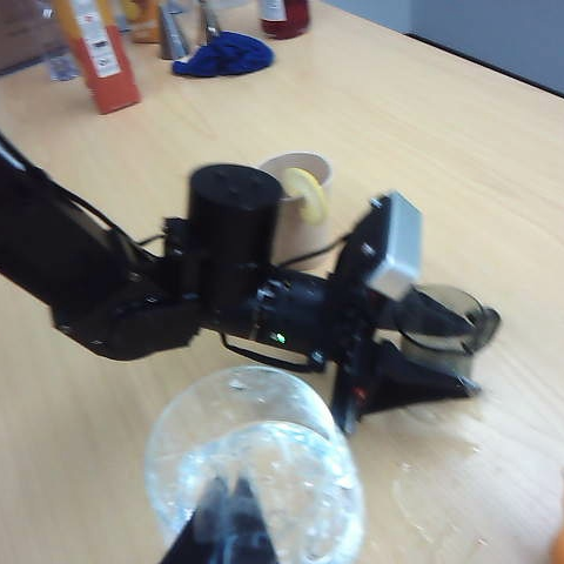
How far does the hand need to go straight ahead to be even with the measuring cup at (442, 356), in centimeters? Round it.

Close to 22 centimeters.

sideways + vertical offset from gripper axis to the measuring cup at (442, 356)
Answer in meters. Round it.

Go 0.11 meters to the right and 0.15 meters down.

